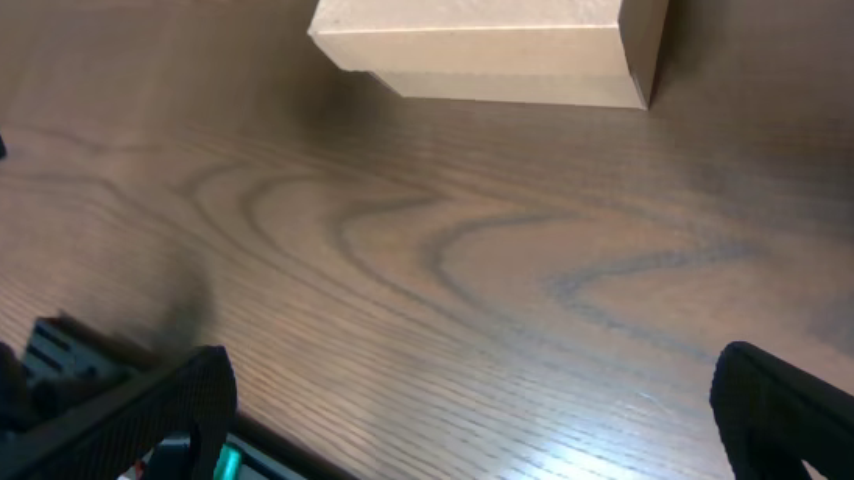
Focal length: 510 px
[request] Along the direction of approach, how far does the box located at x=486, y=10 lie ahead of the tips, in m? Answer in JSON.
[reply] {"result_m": 0.204}
